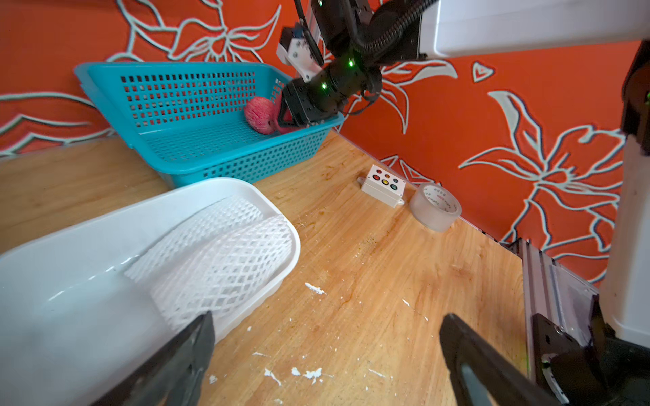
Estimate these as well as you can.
Input: lateral/vertical alignment correction for the white tray seen at (x=75, y=340)
[a] 22.7 centimeters right; 11.2 centimeters up
[b] 22.7 centimeters right; 11.2 centimeters down
[c] 22.7 centimeters left; 11.2 centimeters up
[d] 22.7 centimeters left; 11.2 centimeters down
Output: d
Input: How far forward must the end effector still travel before its fingertips draw level with the white tray seen at (x=75, y=340)?
[a] 3.6 centimeters
[b] 6.5 centimeters
[c] 11.7 centimeters
[d] 21.0 centimeters
Output: b
